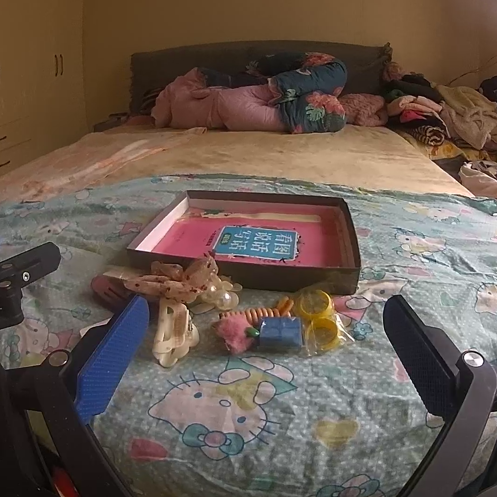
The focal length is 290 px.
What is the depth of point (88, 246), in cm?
41.4
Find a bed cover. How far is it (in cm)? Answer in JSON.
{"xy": [252, 435], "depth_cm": 18.6}
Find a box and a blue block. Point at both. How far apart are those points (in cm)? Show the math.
Box: pixel (267, 240), depth ≈ 44.3 cm
Blue block: pixel (278, 334), depth ≈ 26.3 cm
Gap across the image ≈ 7.7 cm
Depth gap = 44.3 − 26.3 = 18.0 cm
Total distance = √(gap across the image² + depth gap²) = √(7.7² + 18.0²) = 19.6 cm
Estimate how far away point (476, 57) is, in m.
1.80
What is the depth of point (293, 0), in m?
1.92
